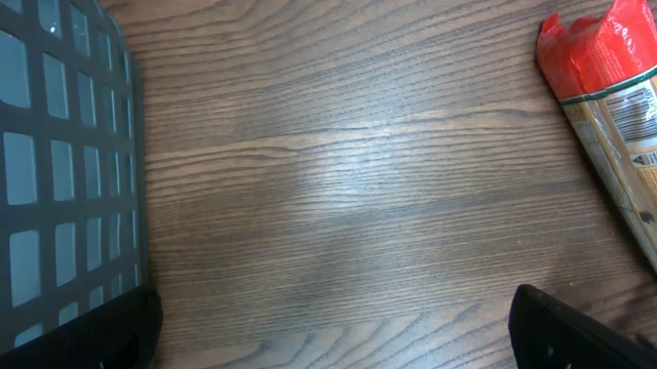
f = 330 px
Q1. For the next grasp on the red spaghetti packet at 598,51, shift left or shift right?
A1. Right

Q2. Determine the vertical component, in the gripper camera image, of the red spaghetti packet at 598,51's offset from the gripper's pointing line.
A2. 5.5 centimetres up

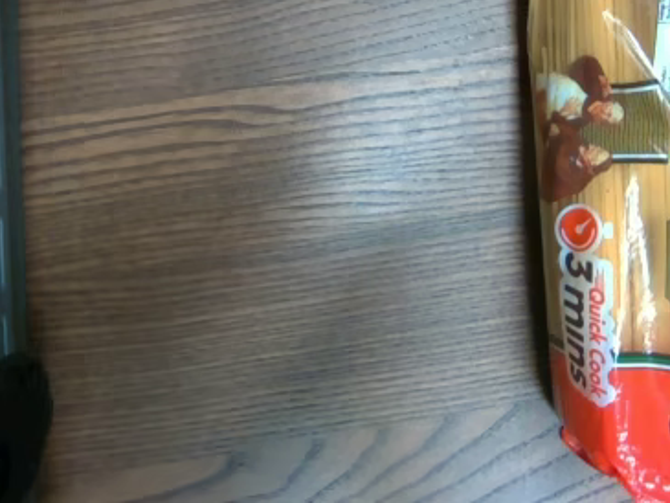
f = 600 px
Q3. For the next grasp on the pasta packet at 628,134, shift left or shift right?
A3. Right

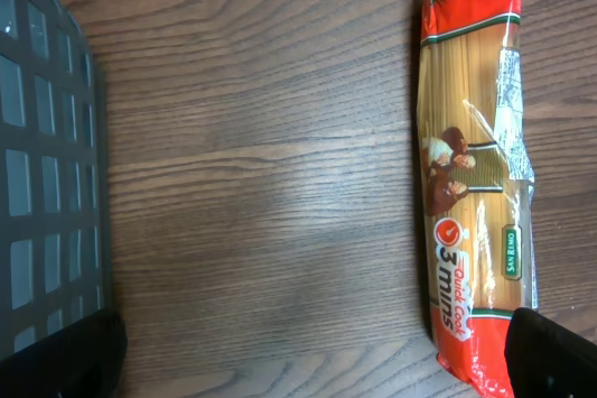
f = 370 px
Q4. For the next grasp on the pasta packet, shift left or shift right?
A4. Right

